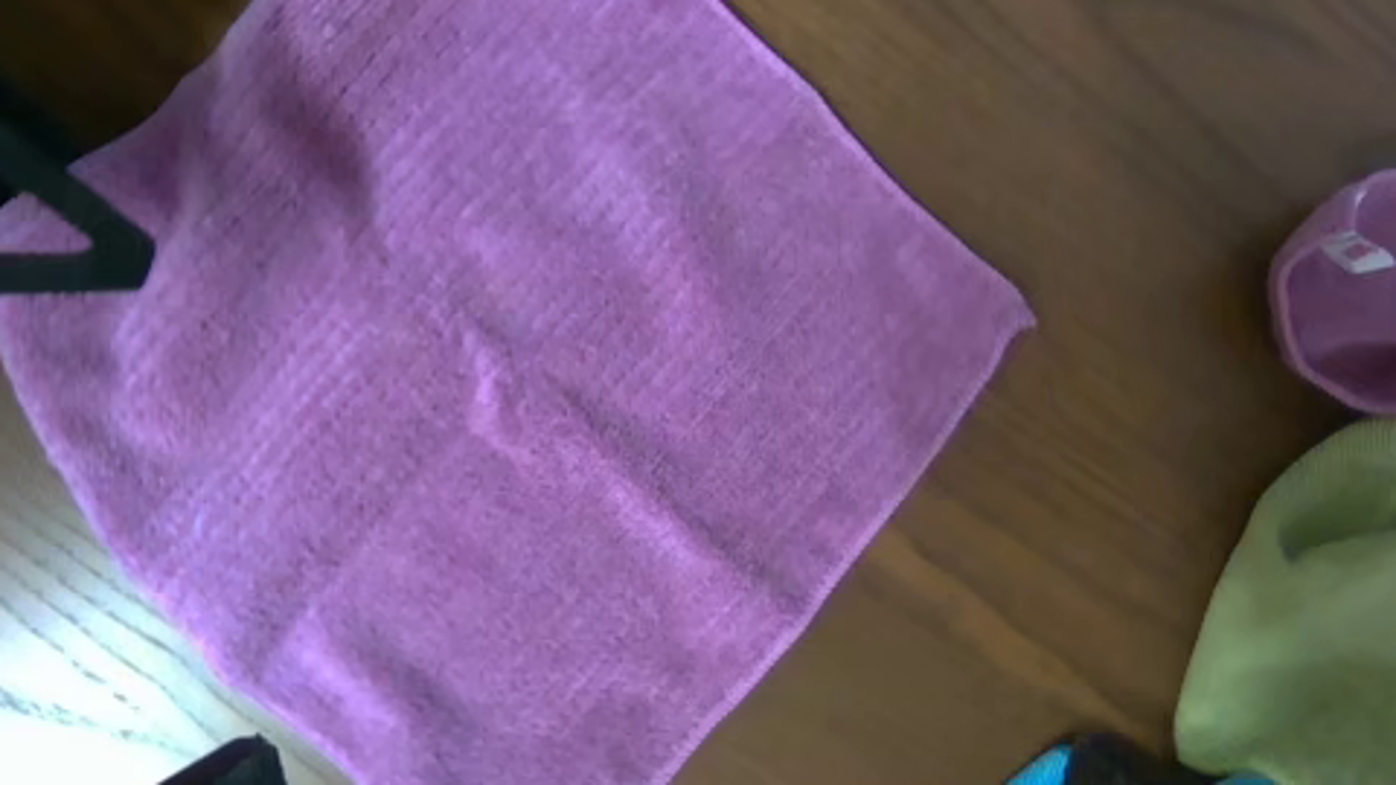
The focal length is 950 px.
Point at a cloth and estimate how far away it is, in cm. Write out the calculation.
Location: (504, 417)
Opposite edges: (201, 70), (784, 646)
Span in pixels = sqrt((784 - 201)**2 + (646 - 70)**2) = 820 px
Physical span ~ 29.2 cm
Depth = focal length * physical span / span in pixels = 950 * 29.2 / 820 = 33.8 cm
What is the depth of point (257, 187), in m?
0.331
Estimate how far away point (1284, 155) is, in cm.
37.7
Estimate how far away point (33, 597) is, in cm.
32.0
